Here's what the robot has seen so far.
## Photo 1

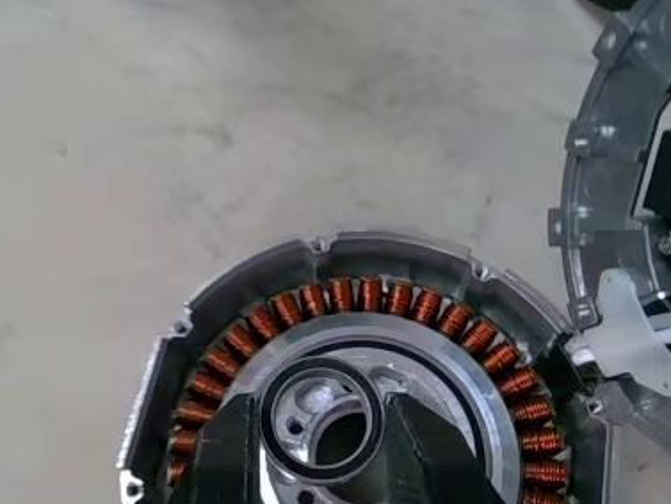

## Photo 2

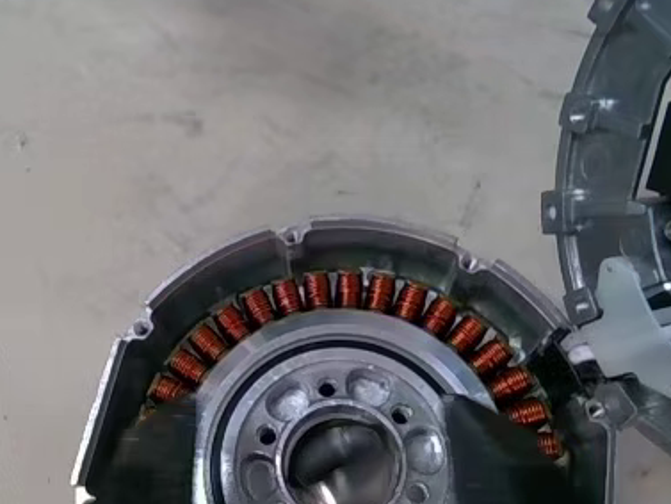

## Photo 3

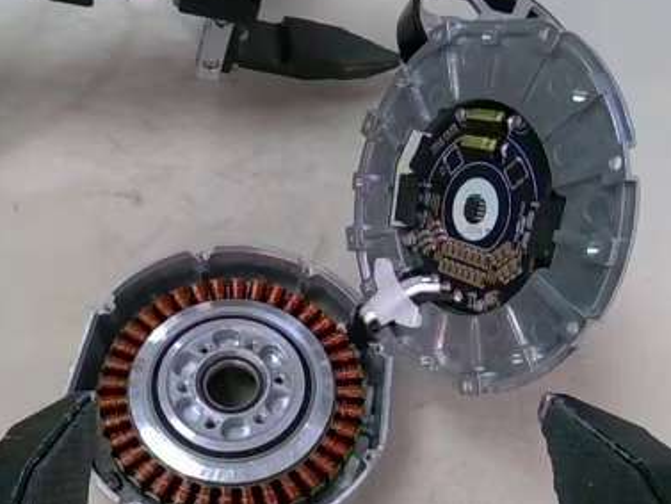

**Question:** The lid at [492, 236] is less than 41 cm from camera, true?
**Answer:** yes

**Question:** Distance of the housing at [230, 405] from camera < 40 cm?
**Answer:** yes

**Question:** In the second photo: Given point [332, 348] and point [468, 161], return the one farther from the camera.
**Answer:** point [468, 161]

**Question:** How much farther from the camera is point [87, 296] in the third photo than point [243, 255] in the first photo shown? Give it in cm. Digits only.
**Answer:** 5.2

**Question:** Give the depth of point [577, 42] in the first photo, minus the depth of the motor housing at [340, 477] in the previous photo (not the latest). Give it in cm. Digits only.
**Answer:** 10.1

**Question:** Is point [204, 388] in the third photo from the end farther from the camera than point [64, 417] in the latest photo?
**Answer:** yes

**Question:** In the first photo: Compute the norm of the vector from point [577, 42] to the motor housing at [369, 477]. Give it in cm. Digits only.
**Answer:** 15.7

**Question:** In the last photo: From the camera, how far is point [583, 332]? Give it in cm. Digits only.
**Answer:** 14.3

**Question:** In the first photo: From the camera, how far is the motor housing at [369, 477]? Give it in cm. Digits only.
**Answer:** 10.9

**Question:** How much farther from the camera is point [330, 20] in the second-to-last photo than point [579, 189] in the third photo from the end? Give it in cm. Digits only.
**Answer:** 7.6

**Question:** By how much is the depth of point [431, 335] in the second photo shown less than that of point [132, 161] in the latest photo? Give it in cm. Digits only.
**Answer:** 15.2

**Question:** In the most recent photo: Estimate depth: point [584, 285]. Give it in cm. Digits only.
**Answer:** 14.5

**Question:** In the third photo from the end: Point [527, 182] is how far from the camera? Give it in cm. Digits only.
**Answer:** 19.1

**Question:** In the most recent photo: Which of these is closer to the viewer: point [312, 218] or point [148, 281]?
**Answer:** point [148, 281]

